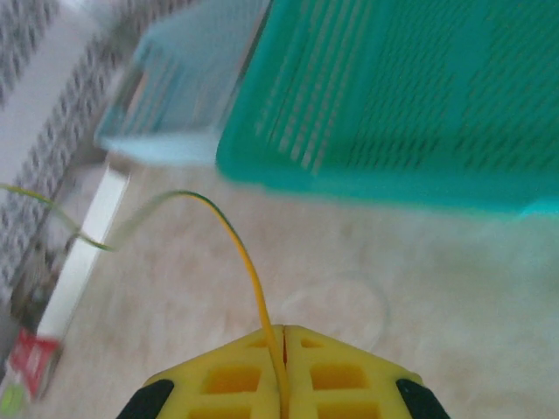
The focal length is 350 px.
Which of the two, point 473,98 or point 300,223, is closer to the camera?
point 473,98

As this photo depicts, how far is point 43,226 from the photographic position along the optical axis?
62.0 cm

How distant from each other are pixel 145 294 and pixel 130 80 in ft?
1.09

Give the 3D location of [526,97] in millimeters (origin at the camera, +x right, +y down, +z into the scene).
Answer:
(173, -79, 239)

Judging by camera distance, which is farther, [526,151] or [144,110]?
[144,110]

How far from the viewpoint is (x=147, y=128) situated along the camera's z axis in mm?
558

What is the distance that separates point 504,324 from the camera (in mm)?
202

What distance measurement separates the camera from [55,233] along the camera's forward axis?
572mm

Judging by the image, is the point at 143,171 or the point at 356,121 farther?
the point at 143,171

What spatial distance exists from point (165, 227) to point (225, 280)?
0.15 m

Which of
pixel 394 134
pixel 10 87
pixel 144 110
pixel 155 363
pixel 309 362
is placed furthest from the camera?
pixel 10 87

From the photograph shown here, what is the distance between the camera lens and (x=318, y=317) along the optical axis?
276mm

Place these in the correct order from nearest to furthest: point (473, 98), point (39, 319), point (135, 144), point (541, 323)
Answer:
point (541, 323) → point (473, 98) → point (135, 144) → point (39, 319)

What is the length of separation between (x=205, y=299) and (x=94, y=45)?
2.071 ft

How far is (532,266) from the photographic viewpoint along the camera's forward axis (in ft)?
0.67

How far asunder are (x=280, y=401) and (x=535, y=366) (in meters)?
0.20

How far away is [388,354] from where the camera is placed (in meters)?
0.23

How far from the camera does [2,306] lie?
61.9 cm

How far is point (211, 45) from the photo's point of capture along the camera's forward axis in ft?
1.73

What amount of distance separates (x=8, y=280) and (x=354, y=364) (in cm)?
76.2

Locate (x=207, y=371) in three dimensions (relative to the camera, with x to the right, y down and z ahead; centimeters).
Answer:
(-1.4, 3.2, 6.8)

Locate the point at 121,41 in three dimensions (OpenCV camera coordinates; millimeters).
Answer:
(-335, -356, 727)

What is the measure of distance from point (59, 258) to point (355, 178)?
521 millimetres
